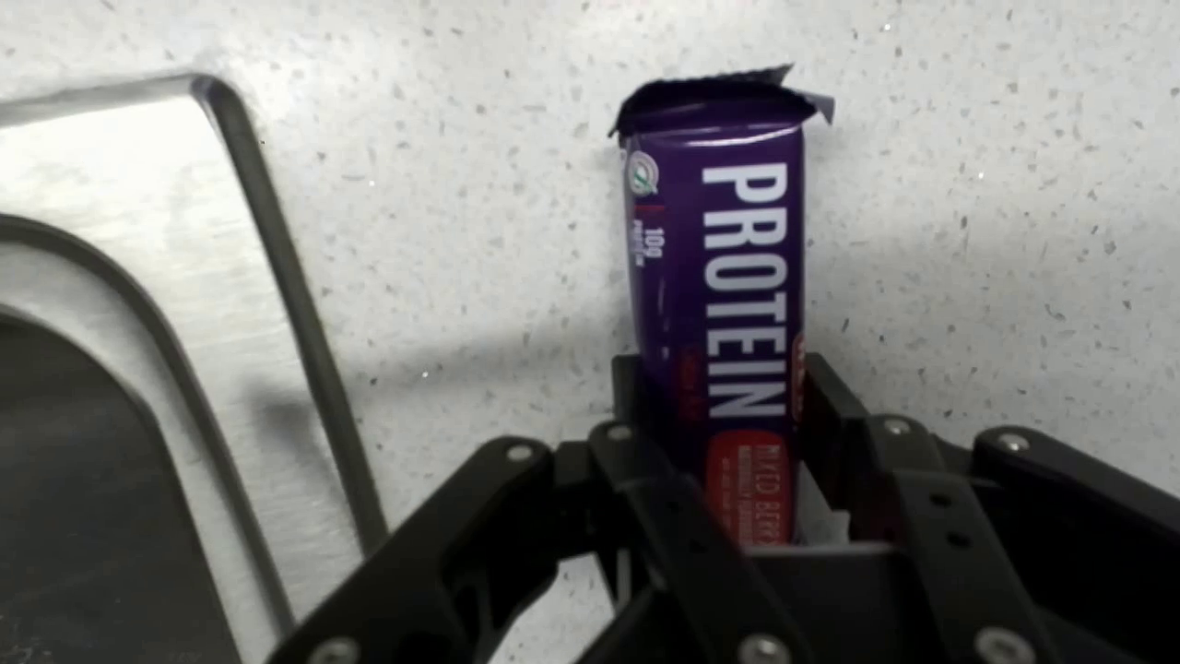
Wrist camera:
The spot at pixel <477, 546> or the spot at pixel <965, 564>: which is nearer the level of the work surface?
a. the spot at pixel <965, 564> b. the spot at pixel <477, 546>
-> b.
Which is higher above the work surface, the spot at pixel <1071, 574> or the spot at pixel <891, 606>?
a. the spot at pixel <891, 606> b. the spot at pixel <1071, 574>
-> a.
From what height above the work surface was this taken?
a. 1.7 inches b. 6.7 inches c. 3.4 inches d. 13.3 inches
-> b.
